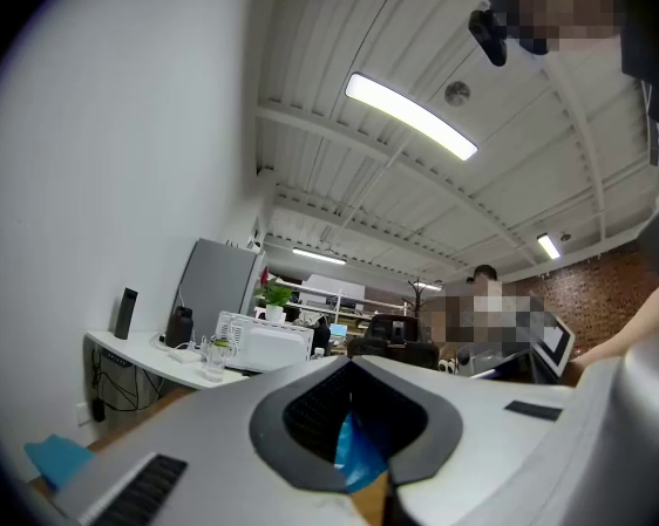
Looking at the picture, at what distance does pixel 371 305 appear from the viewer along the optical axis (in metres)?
4.057

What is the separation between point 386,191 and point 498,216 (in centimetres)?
180.3

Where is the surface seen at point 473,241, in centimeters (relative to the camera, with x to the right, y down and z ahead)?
(265.4, -41.3, 268.3)

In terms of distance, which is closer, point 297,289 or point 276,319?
point 276,319

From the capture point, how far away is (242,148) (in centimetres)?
141.3

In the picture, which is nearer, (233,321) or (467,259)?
(233,321)

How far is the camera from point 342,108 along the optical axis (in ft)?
4.409

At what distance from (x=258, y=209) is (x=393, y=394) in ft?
7.241

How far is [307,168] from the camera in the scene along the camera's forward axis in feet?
6.915

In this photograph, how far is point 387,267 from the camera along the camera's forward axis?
4447mm

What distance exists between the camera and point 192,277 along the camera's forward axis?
1104 mm

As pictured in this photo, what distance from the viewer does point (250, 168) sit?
5.869 ft

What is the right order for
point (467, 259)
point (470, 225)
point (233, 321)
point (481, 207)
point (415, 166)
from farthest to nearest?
point (467, 259) → point (470, 225) → point (481, 207) → point (415, 166) → point (233, 321)

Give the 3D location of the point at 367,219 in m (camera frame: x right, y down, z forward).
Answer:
(0.634, -0.735, 2.877)

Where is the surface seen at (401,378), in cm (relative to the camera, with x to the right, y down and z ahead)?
(3.1, 5.2, 6.5)

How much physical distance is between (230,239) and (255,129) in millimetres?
1152

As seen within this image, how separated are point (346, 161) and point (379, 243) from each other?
1.917m

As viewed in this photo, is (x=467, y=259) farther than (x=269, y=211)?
Yes

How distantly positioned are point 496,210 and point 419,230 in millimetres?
1283

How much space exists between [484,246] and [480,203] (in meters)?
1.355

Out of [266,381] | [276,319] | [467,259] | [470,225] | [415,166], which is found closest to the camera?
[266,381]

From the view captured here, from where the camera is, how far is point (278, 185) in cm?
247.7

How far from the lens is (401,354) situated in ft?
2.664
